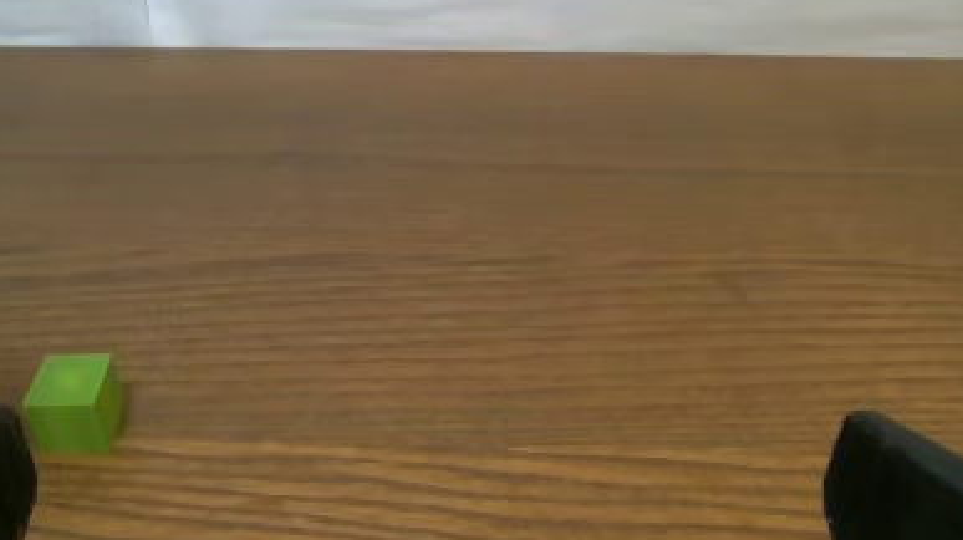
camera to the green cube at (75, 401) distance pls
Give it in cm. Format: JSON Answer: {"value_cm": 29.3}
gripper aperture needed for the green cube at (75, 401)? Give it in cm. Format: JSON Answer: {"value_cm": 3.5}
